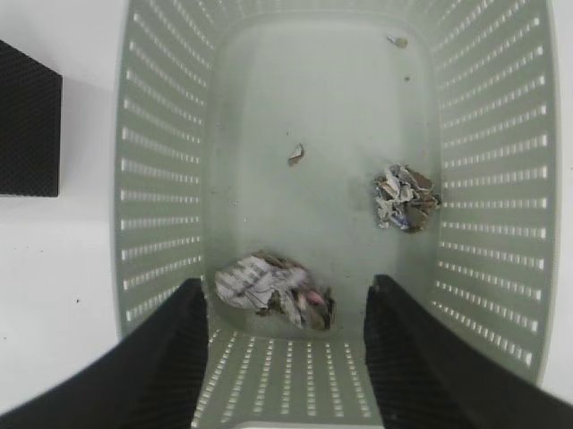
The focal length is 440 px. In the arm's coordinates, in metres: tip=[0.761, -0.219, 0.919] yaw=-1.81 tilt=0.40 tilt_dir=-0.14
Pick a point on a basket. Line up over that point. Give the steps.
Basket: at (161, 179)
Going straight down, the gripper lands at: (288, 236)
Offset right in the picture ≈ -0.057 m
Offset up in the picture ≈ 0.031 m
Picture right, in the arm's axes = (cos(yaw), sin(yaw)) = (cos(-1.81), sin(-1.81)) = (-0.237, -0.972)
Picture up, in the arm's axes = (-sin(yaw), cos(yaw)) = (0.972, -0.237)
Move = offset right * picture right + offset up * picture up = -0.057 * (-0.237, -0.972) + 0.031 * (0.972, -0.237) = (0.044, 0.048) m
Goal = tip + move = (0.761, -0.219) + (0.044, 0.048) = (0.805, -0.171) m
Distance to move = sqrt(0.044^2 + 0.048^2) = 0.065 m
Lined up before moving (within 0.02 m)? 0.065 >= 0.02, so no
